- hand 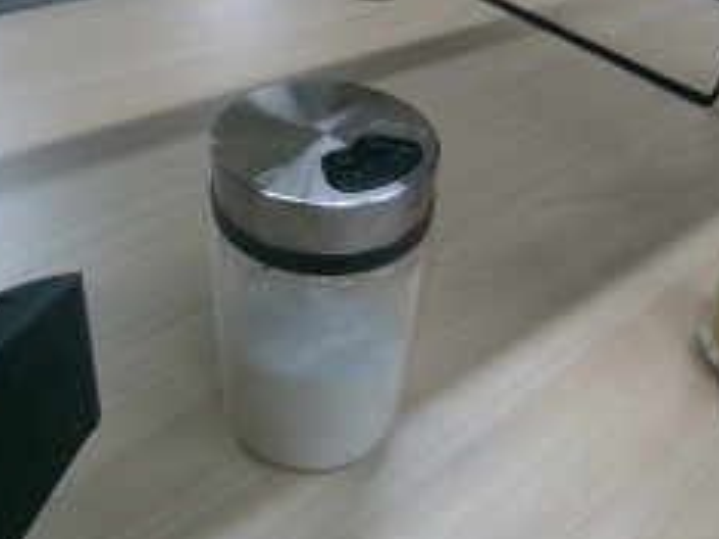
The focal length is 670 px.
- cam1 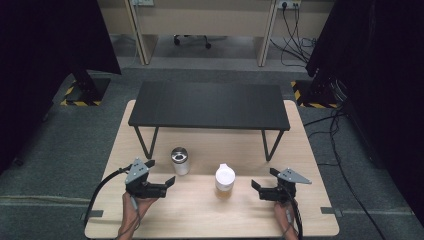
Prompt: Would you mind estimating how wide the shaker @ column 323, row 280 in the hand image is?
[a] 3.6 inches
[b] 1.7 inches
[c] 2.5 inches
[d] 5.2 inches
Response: c

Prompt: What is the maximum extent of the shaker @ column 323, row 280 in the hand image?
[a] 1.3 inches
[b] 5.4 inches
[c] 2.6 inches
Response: b

